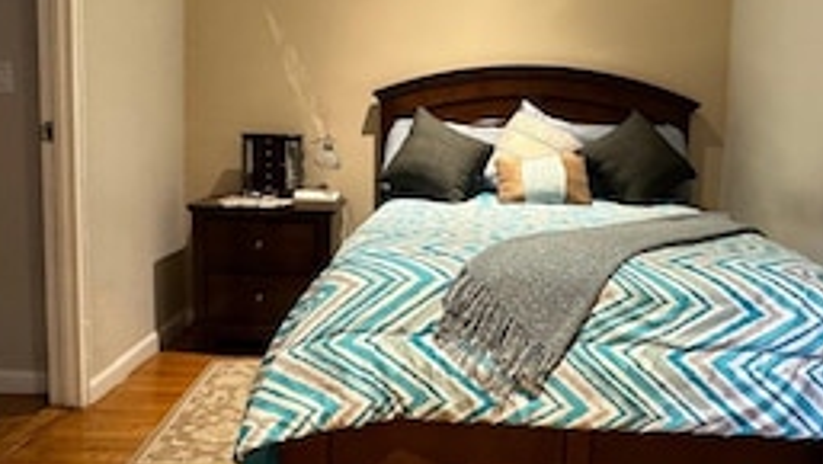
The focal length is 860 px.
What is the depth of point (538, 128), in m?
3.898
